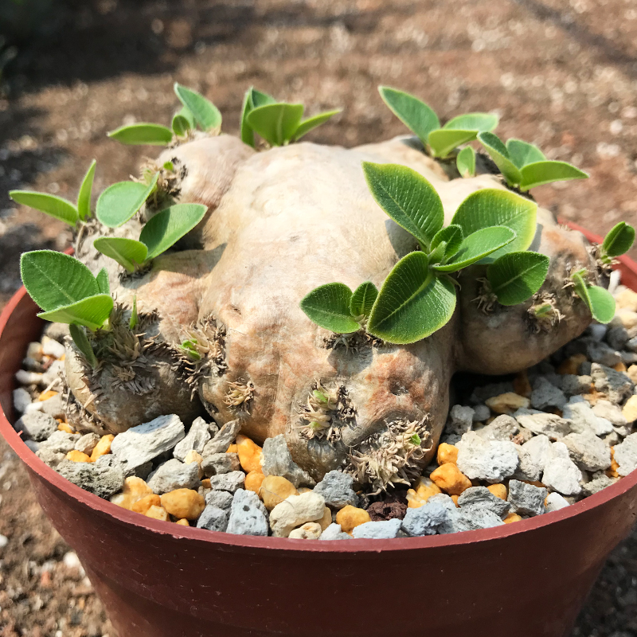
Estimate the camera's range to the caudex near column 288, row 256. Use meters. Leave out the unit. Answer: 0.208
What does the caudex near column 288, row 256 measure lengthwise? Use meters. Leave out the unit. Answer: 0.135
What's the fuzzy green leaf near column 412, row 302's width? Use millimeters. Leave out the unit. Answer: 15
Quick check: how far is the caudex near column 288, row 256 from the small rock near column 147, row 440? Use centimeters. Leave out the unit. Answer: 5.1
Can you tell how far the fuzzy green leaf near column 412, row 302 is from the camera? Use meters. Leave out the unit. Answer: 0.199
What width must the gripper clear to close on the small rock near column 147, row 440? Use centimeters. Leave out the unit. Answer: 0.8
